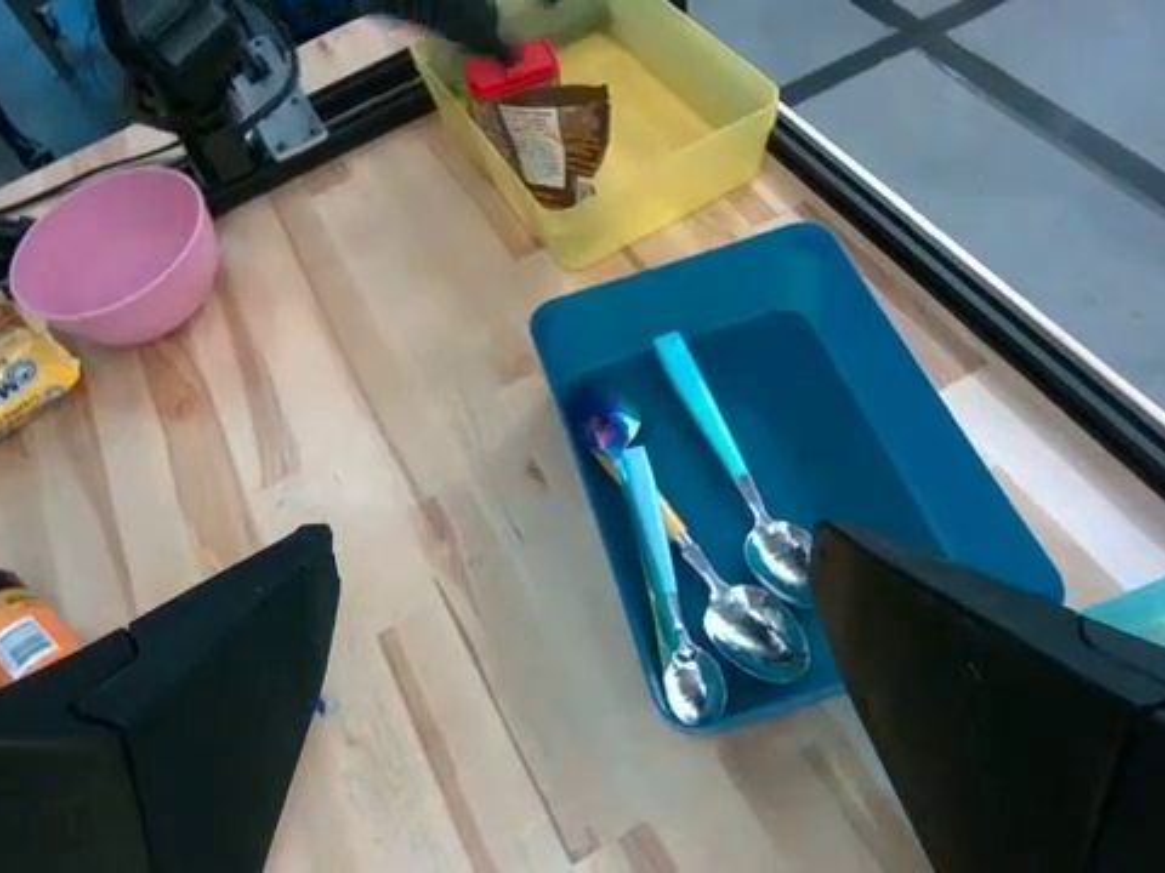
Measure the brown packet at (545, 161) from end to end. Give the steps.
Actual size ≈ 8.3 cm
Edge pixels: (541, 88), (548, 207)
Apparent size = √((548 - 541)² + (207 - 88)²) = 119 px
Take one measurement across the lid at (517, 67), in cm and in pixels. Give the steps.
Actual size ≈ 6.4 cm
Edge pixels: (467, 84), (555, 56)
Apparent size = √((555 - 467)² + (84 - 56)²) = 92 px
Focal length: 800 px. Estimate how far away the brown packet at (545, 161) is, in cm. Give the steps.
Depth = focal length × actual size / apparent size = 800 × 8.3 / 119 = 55.8 cm
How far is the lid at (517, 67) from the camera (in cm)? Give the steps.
Depth = focal length × actual size / apparent size = 800 × 6.4 / 92 = 55.7 cm
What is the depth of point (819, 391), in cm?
48.1
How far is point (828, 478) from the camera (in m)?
0.452
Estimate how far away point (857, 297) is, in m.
0.445
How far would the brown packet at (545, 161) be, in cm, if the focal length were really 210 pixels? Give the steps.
Depth = focal length × actual size / apparent size = 210 × 8.3 / 119 = 14.6 cm
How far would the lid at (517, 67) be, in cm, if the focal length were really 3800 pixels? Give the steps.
Depth = focal length × actual size / apparent size = 3800 × 6.4 / 92 = 264.3 cm
